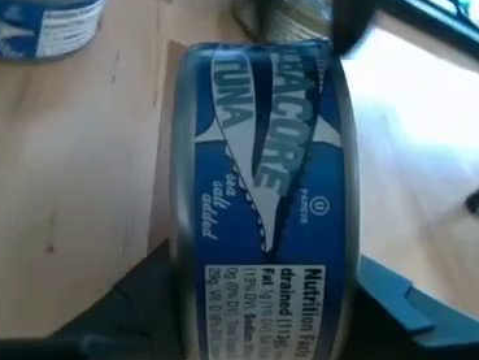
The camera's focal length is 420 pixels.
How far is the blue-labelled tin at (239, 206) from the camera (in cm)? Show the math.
Physical span ≈ 3.3 cm
Opposite edges: (174, 206), (358, 206)
Apparent span = 358 - 174 = 184 px
Distance = focal length * physical span / apparent span = 420 * 3.3 / 184 = 7.5 cm
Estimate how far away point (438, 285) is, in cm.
20.6
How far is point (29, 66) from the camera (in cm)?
17.2
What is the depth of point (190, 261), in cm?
7.6
